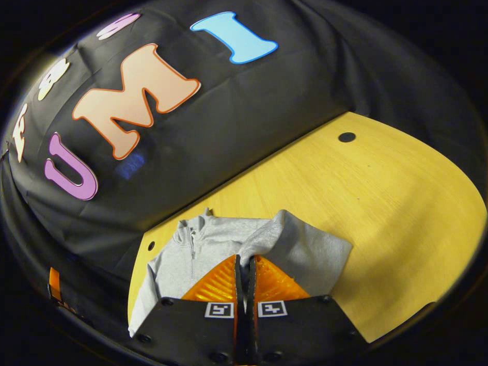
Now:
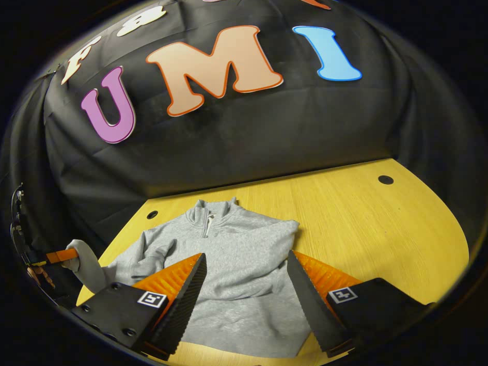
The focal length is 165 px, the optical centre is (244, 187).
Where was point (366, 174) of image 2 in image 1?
[325, 138]
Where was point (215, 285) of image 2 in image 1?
hidden
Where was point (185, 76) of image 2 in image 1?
[112, 119]
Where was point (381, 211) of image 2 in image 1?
[350, 176]
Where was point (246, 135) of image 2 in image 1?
[190, 148]
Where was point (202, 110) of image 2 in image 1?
[143, 142]
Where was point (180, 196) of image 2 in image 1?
[167, 222]
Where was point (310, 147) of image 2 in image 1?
[255, 135]
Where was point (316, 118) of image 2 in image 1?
[247, 105]
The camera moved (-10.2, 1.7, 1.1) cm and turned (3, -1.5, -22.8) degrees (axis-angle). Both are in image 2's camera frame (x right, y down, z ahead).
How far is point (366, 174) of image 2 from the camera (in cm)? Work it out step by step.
In image 1: (325, 138)
Lens distortion: too large to triangulate
Depth by eye ≈ 44.2 cm
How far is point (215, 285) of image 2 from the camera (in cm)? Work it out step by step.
In image 1: hidden, so can't triangulate
Depth by eye ≈ 22.7 cm
